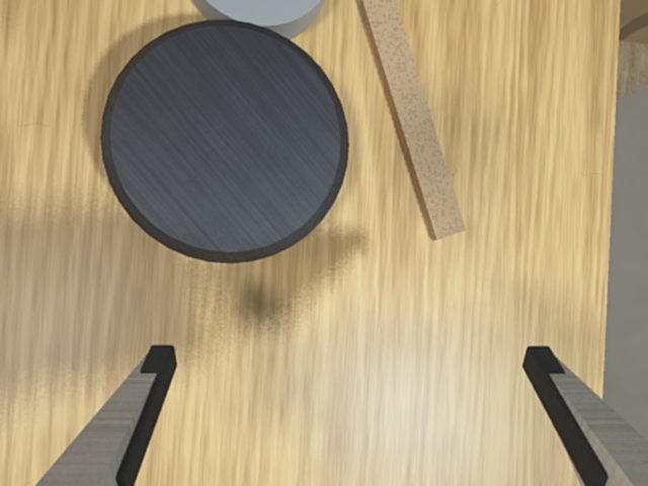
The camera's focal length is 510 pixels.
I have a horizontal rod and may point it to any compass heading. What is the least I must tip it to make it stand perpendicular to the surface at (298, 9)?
about 90°
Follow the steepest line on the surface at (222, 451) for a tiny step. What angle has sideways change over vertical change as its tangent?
about 90°
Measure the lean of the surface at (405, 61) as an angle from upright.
about 90°
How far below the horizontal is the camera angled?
about 80°
